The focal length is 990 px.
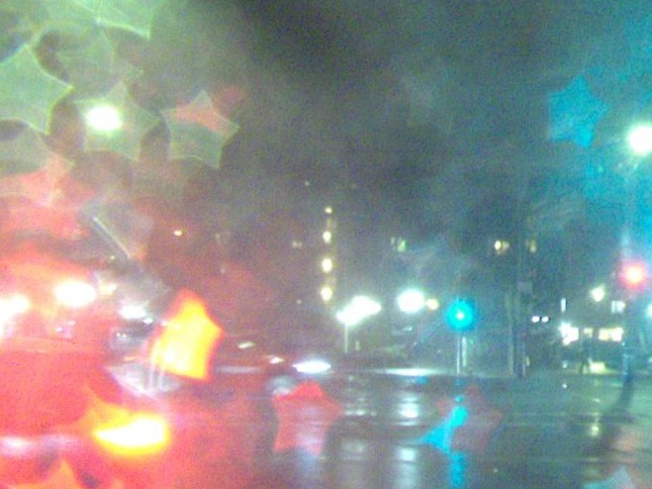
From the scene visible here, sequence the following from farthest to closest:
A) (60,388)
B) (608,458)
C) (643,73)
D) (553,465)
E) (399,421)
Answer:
(399,421)
(608,458)
(553,465)
(60,388)
(643,73)

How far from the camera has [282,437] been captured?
49.9ft

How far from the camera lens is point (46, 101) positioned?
51.9 m

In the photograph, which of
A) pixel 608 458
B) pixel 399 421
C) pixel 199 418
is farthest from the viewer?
pixel 399 421

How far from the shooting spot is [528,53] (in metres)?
2.19

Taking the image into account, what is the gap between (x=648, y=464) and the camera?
1226 centimetres

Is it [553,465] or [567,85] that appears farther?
[553,465]

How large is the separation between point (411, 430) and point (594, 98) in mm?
14386

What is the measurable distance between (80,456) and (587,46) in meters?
5.10

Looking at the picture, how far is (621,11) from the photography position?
2006 millimetres

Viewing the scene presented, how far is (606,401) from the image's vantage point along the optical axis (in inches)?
867

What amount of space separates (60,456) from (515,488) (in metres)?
30.4

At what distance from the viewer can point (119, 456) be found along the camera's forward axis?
6.60 metres

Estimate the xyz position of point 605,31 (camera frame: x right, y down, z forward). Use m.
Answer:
(0.57, -0.43, 1.99)

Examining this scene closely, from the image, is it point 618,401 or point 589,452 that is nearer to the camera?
point 589,452

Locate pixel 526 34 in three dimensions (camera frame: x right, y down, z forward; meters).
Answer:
(0.46, -0.47, 2.26)

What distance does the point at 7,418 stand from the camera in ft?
20.7

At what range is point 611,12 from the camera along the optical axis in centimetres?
196

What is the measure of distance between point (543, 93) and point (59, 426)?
4.94 m

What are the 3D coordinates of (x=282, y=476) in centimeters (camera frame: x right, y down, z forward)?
(-46, 248, 1096)

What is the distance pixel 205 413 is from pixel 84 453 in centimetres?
243

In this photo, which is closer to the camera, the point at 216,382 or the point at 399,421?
the point at 399,421

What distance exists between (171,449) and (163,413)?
0.25 metres
